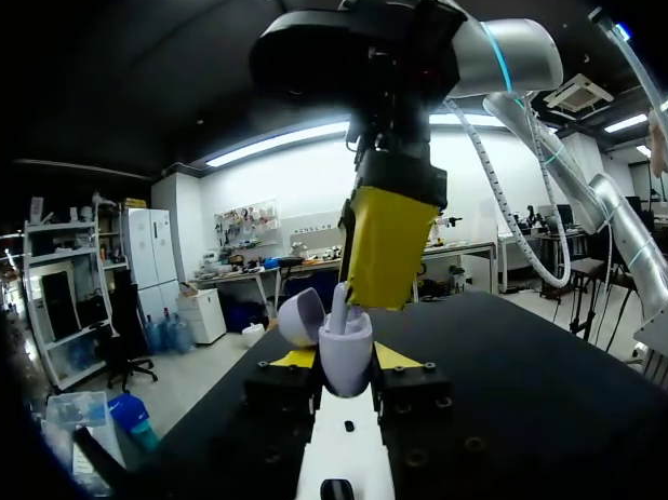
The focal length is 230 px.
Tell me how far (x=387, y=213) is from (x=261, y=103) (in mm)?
3680

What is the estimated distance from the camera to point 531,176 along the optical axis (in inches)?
102.57

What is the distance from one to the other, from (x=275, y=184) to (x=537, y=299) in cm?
390.2

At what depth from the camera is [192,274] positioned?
10.128 ft

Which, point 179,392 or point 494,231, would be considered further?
point 494,231

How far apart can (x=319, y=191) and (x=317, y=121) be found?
100.9 centimetres

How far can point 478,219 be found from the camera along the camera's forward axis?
2.63 m

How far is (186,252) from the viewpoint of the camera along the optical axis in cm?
304.4

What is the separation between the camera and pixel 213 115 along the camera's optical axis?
9.116 feet

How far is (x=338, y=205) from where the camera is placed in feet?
10.32

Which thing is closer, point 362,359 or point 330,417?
point 362,359

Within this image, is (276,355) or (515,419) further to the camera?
(276,355)

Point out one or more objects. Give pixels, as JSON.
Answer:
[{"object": "earbud", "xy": [338, 300]}]

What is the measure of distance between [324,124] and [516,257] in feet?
11.37

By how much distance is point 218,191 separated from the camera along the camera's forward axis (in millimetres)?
3481

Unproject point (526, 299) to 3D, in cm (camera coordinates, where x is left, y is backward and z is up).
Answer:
(-226.9, -193.5, -57.0)

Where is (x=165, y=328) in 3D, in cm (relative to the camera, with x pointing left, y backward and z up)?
(207.5, -210.5, -92.4)

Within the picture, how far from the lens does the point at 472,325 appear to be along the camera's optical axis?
42.1 cm
